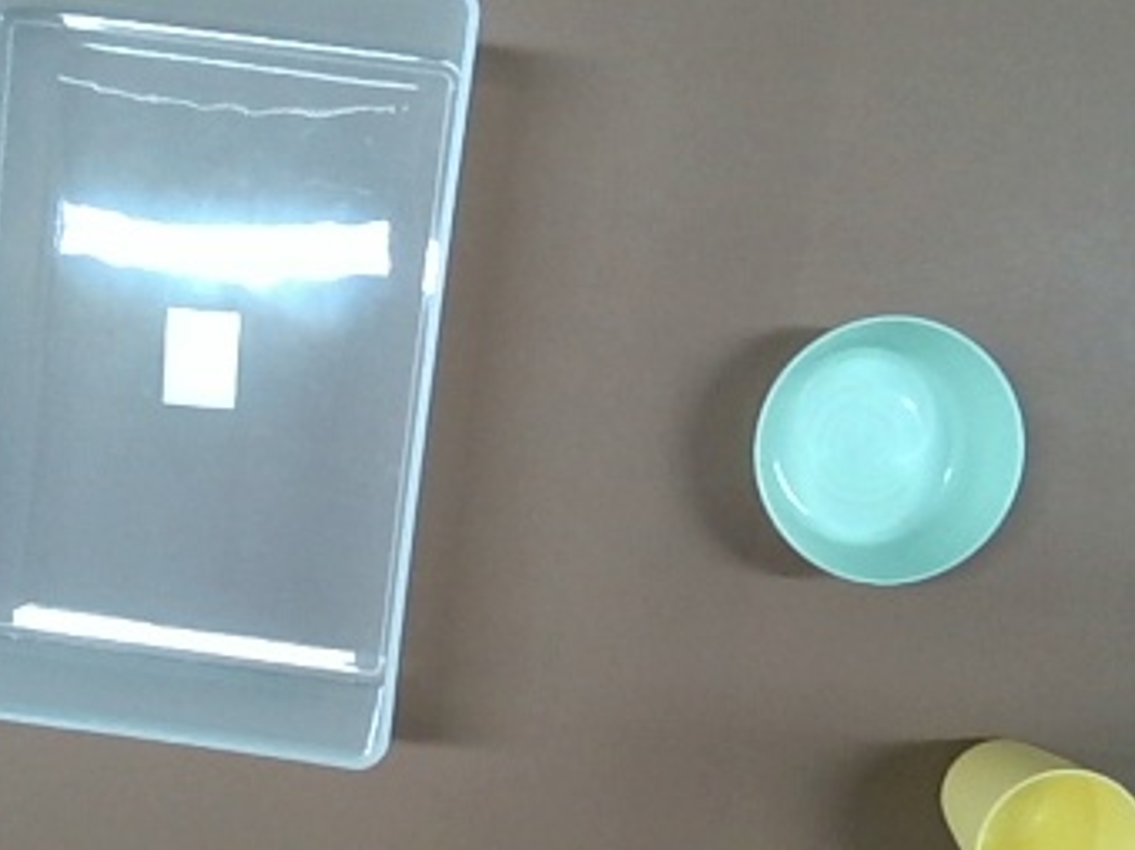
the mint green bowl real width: 4.8 inches.
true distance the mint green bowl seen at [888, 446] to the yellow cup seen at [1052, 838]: 7.9 inches.
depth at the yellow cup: 24.1 inches.
